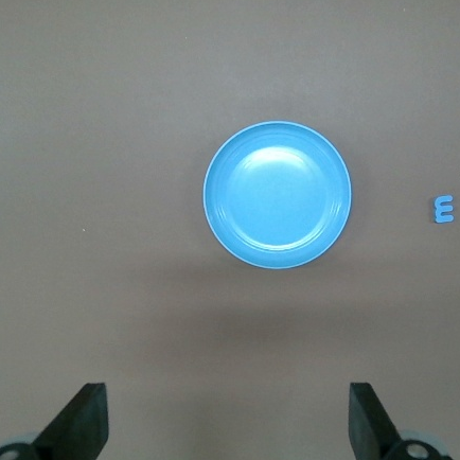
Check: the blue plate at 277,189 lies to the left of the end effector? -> no
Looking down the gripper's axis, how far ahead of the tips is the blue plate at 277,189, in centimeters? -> 41.1
